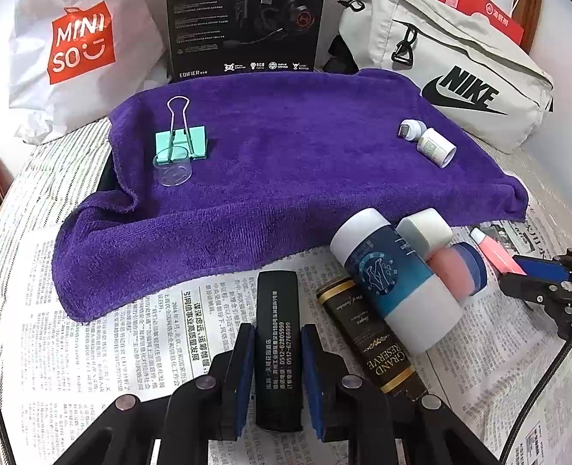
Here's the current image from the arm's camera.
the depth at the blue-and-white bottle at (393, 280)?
Approximately 11.3 centimeters

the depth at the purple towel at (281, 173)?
Approximately 19.0 centimeters

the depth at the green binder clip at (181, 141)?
Approximately 18.9 centimeters

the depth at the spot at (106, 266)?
Approximately 11.0 centimeters

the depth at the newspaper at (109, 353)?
Approximately 10.4 centimeters

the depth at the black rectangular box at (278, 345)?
Approximately 10.9 centimeters

